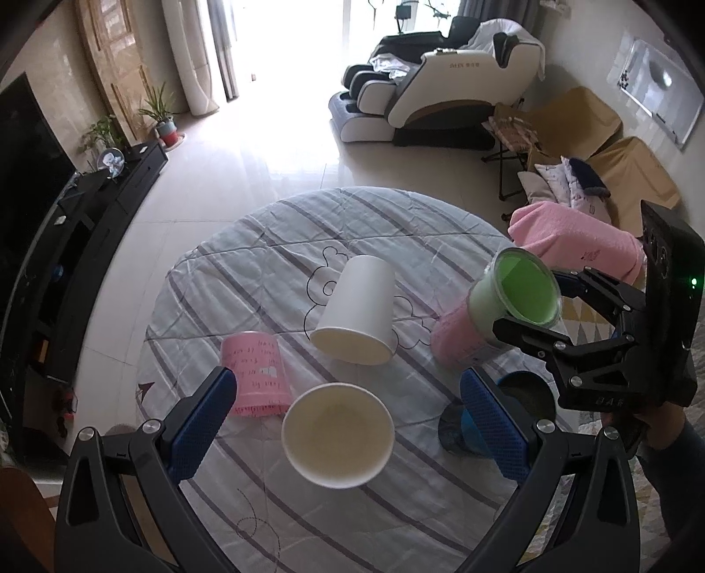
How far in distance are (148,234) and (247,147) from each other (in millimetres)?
850

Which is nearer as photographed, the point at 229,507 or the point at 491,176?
the point at 229,507

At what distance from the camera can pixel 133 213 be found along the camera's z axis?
123.7cm

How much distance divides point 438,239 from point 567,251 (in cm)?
61.5

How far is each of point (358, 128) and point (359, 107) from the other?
5.72 inches

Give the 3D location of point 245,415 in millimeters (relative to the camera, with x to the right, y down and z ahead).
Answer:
(-99, 122, 231)

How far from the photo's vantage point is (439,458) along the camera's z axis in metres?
0.220

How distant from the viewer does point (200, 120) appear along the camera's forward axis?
1.773m

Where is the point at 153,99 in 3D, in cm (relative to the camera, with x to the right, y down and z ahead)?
(-148.5, -146.5, 127.3)

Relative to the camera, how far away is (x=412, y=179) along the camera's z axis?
142.9 cm

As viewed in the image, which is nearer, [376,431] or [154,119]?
[376,431]

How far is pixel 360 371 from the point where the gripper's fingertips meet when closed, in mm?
139

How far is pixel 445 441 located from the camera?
0.216 m

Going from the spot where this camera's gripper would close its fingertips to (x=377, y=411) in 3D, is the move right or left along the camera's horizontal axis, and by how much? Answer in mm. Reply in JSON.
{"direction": "right", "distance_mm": 20}

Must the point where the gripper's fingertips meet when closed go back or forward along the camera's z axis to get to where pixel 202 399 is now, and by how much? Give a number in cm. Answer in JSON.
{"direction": "back", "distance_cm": 4.9}

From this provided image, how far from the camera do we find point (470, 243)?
0.332 meters

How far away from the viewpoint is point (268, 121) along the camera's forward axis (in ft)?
5.579

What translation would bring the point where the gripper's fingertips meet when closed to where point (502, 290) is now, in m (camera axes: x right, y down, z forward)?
(0.101, -0.035, 0.025)

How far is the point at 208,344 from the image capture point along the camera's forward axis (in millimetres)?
262

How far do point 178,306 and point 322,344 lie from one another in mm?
185

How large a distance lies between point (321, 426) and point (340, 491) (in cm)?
10.5

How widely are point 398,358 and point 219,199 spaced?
1411 millimetres

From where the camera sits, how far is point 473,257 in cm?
32.2

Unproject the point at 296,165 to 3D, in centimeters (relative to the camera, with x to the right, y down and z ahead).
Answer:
(-29.6, -73.3, 144.9)

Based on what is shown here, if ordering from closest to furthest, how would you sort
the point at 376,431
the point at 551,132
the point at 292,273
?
the point at 376,431 < the point at 292,273 < the point at 551,132

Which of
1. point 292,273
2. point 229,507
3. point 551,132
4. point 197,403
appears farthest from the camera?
point 551,132
